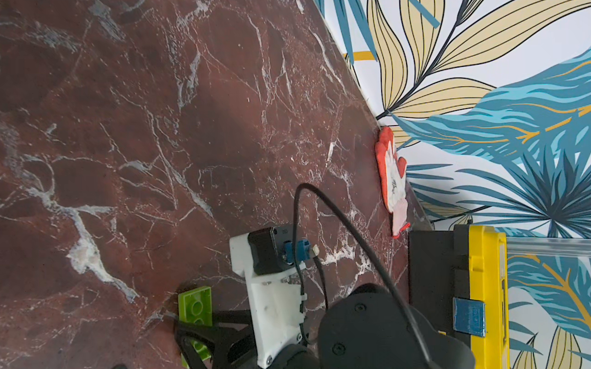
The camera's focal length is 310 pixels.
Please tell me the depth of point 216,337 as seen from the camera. Roughly 23.2 centimeters
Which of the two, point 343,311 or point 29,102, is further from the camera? Point 29,102
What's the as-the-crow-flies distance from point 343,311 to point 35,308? Roughly 21.2 centimeters
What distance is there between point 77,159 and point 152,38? Roughly 12.8 centimeters
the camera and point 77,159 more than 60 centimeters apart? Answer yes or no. No
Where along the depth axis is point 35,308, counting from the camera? Roughly 19.9 centimeters
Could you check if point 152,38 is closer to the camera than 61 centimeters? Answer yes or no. Yes
